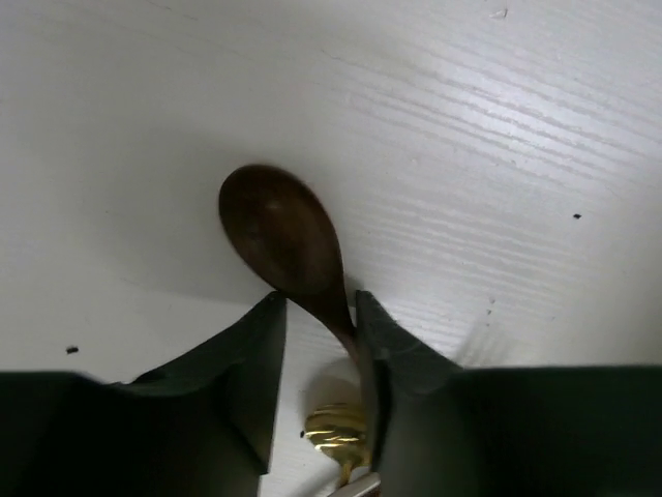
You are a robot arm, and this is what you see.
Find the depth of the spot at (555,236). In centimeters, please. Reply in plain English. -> Roughly 14.5 cm.
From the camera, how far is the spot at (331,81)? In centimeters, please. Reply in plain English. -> It's roughly 12.4 cm from the lens.
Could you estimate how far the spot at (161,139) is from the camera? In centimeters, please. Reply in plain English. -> It's about 13.0 cm away.
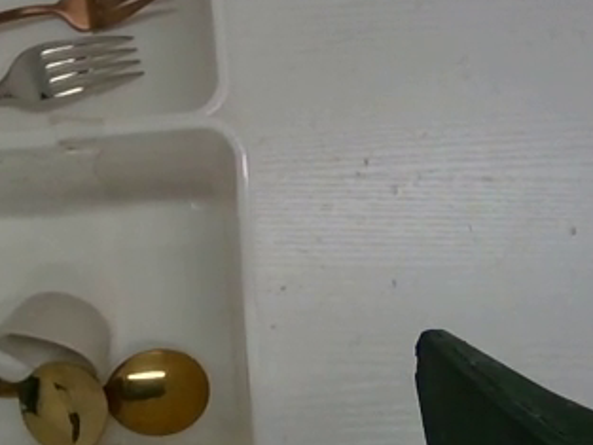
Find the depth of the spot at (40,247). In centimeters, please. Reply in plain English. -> Roughly 35.0 cm.
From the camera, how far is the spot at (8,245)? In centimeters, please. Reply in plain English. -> It's roughly 34.9 cm from the lens.
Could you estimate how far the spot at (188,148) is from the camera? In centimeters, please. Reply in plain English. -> It's about 28.7 cm away.
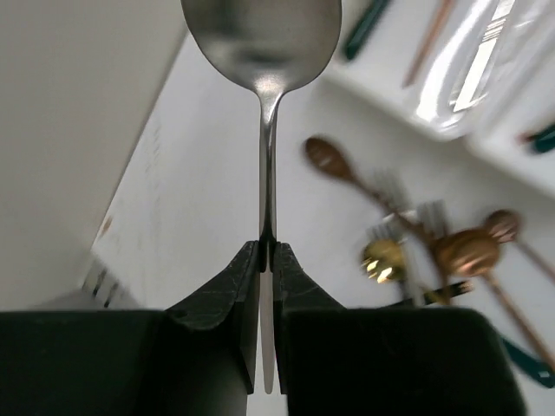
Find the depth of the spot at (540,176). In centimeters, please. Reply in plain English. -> Roughly 26.2 cm.
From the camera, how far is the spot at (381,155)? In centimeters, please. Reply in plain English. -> It's roughly 31.5 cm from the lens.
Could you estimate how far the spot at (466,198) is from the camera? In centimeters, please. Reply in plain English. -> It's about 29.0 cm away.
